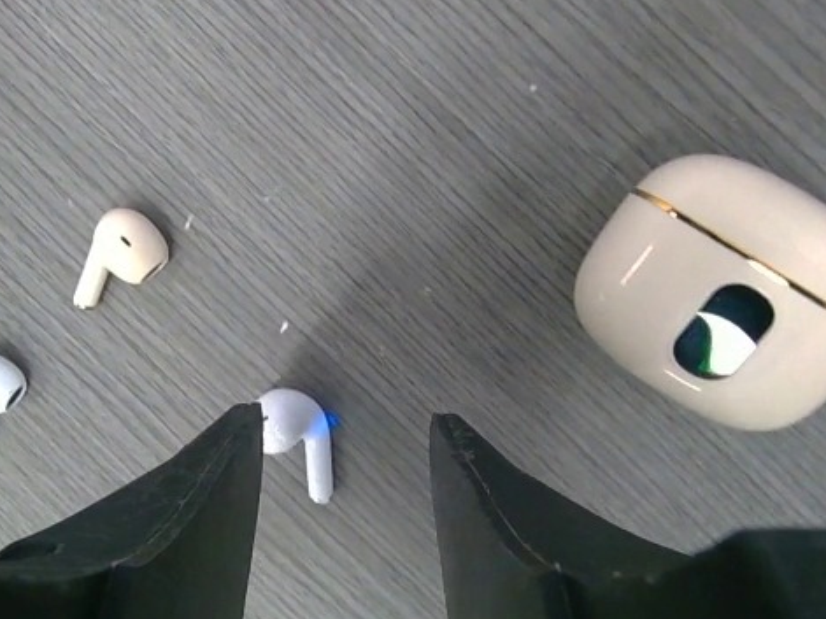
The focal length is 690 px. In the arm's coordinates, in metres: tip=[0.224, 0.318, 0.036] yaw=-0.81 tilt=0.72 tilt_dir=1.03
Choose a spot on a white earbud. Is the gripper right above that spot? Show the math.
White earbud: pixel (297, 437)
Spot straight below the gripper: (361, 405)
Error right in the image ≈ -0.015 m
Error up in the image ≈ -0.007 m
Image right, in the arm's axes = (cos(yaw), sin(yaw)) = (cos(-0.81), sin(-0.81)) = (0.689, -0.724)
Image up, in the arm's axes = (-sin(yaw), cos(yaw)) = (0.724, 0.689)
Move = error right * image right + error up * image up = -0.015 * (0.689, -0.724) + (-0.007) * (0.724, 0.689) = (-0.015, 0.006) m
Target = tip + move = (0.224, 0.318) + (-0.015, 0.006) = (0.209, 0.324) m
Distance to move = sqrt((-0.015)^2 + 0.006^2) = 0.016 m
Lined up (within 0.02 m)? 0.016 < 0.02, so yes
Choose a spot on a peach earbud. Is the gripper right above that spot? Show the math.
Peach earbud: pixel (118, 253)
Spot straight below the gripper: (361, 405)
Error right in the image ≈ -0.055 m
Error up in the image ≈ 0.037 m
Image right, in the arm's axes = (cos(yaw), sin(yaw)) = (cos(-0.81), sin(-0.81)) = (0.689, -0.724)
Image up, in the arm's axes = (-sin(yaw), cos(yaw)) = (0.724, 0.689)
Move = error right * image right + error up * image up = -0.055 * (0.689, -0.724) + 0.037 * (0.724, 0.689) = (-0.011, 0.065) m
Target = tip + move = (0.224, 0.318) + (-0.011, 0.065) = (0.213, 0.383) m
Distance to move = sqrt((-0.011)^2 + 0.065^2) = 0.066 m
Lined up (within 0.02 m)? 0.066 >= 0.02, so no
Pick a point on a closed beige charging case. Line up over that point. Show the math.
Closed beige charging case: pixel (739, 286)
Spot straight below the gripper: (361, 405)
Error right in the image ≈ 0.074 m
Error up in the image ≈ 0.034 m
Image right, in the arm's axes = (cos(yaw), sin(yaw)) = (cos(-0.81), sin(-0.81)) = (0.689, -0.724)
Image up, in the arm's axes = (-sin(yaw), cos(yaw)) = (0.724, 0.689)
Move = error right * image right + error up * image up = 0.074 * (0.689, -0.724) + 0.034 * (0.724, 0.689) = (0.076, -0.030) m
Target = tip + move = (0.224, 0.318) + (0.076, -0.030) = (0.300, 0.288) m
Distance to move = sqrt(0.076^2 + (-0.030)^2) = 0.082 m
Lined up to begin with (within 0.02 m)? 0.082 >= 0.02, so no
